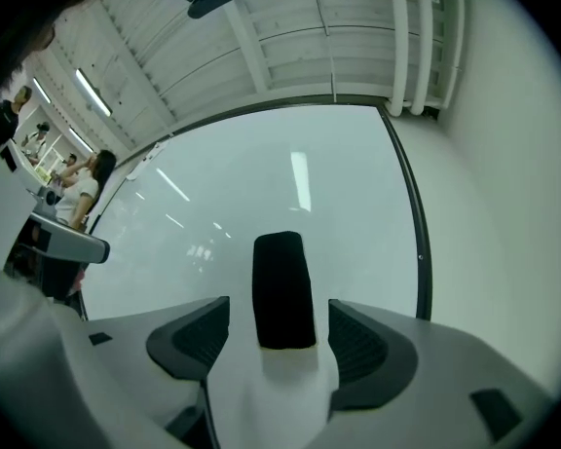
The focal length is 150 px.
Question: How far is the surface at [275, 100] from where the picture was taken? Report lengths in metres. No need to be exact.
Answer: 1.32

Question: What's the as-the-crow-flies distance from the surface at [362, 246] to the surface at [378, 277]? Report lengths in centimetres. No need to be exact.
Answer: 4

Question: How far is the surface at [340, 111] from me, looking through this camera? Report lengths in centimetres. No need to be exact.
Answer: 34

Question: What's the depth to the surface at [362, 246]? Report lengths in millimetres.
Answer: 159

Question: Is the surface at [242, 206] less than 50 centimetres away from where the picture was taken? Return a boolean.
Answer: true

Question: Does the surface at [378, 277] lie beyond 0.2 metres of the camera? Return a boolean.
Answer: false

